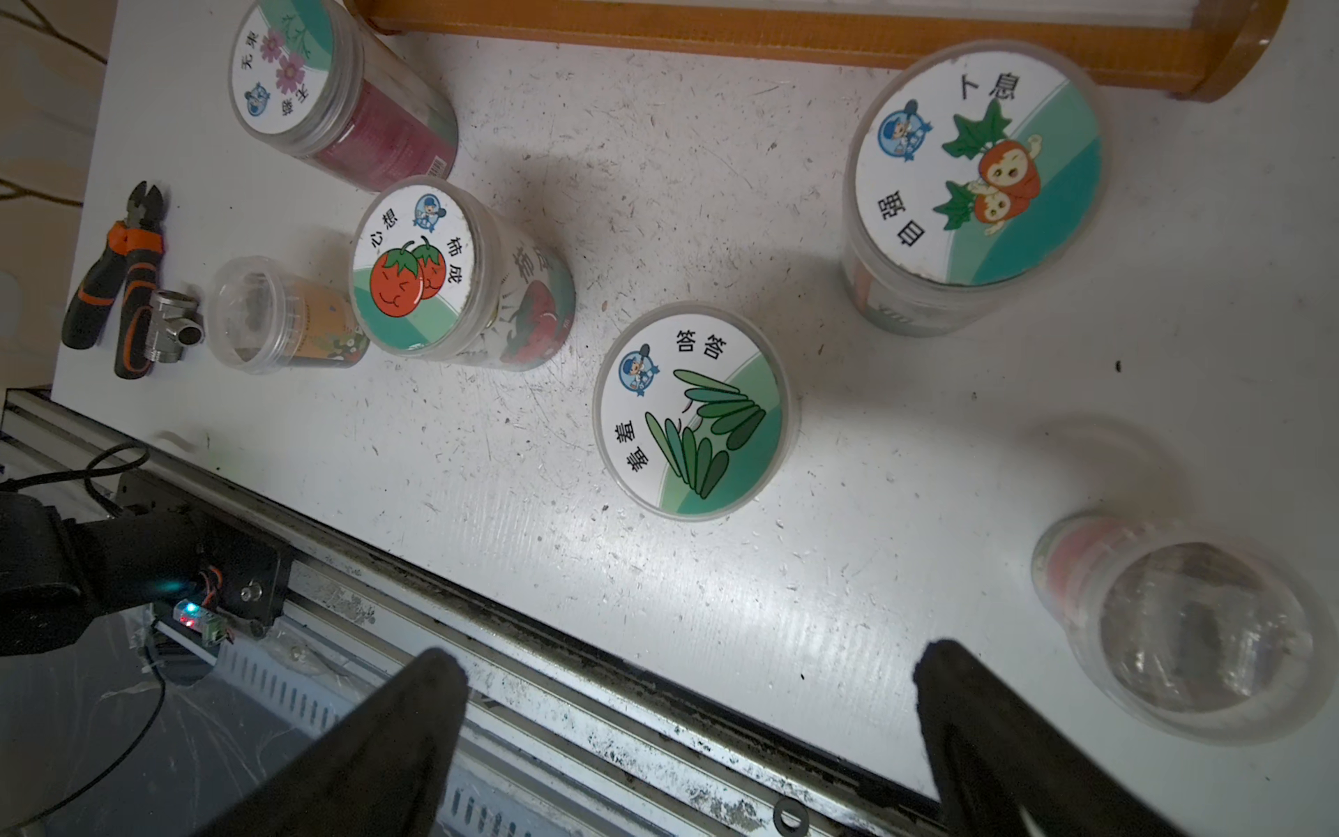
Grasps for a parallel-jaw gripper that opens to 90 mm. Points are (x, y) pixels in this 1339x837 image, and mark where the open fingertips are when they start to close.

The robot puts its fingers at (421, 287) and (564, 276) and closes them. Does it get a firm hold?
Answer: No

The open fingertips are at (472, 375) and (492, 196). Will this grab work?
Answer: Yes

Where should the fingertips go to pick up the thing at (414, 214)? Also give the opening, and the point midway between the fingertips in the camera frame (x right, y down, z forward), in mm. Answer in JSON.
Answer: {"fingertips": [[444, 374], [512, 211]], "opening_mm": 90, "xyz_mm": [-109, -58, 252]}

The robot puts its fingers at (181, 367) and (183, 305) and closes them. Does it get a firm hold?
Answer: No

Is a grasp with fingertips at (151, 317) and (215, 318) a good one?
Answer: No

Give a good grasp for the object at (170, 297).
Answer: [[180, 268], [186, 368]]

